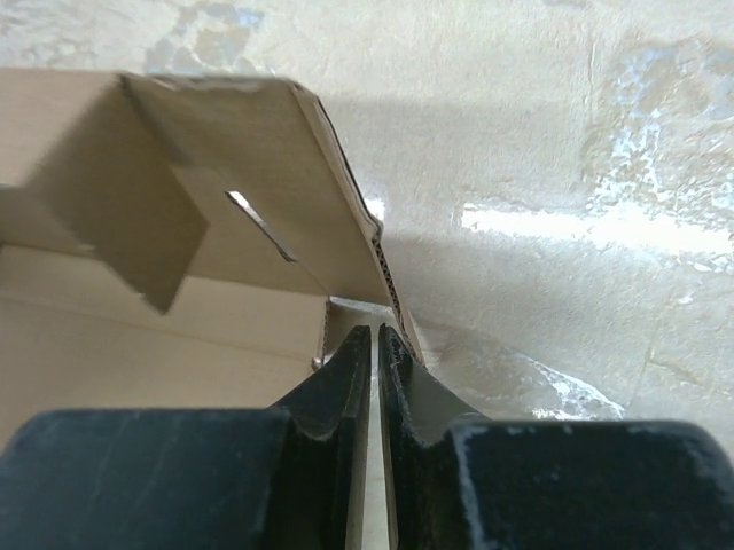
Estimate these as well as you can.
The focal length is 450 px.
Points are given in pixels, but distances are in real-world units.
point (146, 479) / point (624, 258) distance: 17.7 cm
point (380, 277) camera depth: 15.8 cm
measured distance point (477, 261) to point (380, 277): 4.7 cm
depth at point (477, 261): 18.3 cm
